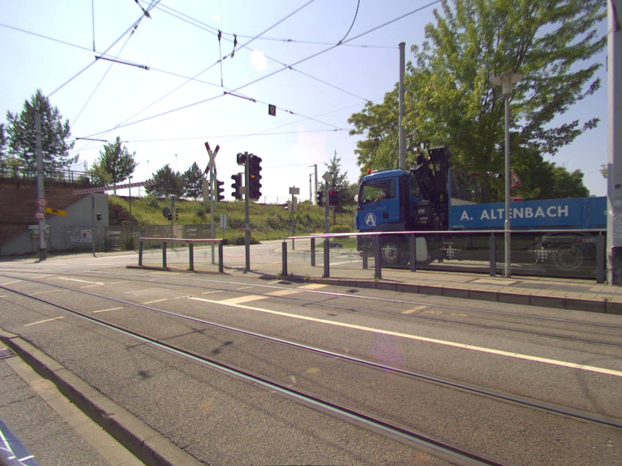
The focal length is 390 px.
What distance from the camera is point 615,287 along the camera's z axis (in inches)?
273

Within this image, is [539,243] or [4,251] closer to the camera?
[539,243]

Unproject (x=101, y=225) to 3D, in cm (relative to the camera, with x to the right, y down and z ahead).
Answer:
(-1864, -68, 3414)

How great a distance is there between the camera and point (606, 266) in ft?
29.2

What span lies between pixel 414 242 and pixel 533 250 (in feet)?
10.0

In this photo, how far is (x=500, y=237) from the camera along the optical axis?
366 inches

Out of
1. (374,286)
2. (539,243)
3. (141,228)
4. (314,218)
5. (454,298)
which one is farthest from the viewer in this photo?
(314,218)

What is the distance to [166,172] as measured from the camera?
2678 inches

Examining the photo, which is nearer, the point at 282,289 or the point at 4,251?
the point at 282,289

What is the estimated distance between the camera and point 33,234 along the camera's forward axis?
96.8 ft

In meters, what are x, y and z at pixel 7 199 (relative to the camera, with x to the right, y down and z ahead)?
(-22.90, -2.48, 28.73)

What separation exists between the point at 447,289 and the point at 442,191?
499cm

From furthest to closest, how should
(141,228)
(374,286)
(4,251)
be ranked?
(141,228), (4,251), (374,286)

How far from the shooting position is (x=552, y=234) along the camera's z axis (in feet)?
30.4

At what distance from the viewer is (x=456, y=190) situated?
11134 millimetres

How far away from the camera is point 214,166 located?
49.1ft

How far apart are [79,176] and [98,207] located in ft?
9.72

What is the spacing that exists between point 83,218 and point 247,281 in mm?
28647

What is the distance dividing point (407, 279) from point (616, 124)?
4878 mm

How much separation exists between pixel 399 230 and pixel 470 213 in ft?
6.93

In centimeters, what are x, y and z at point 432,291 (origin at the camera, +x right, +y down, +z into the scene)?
(239, 111, 766)

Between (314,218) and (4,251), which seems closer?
(4,251)

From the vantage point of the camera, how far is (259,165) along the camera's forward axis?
1251cm
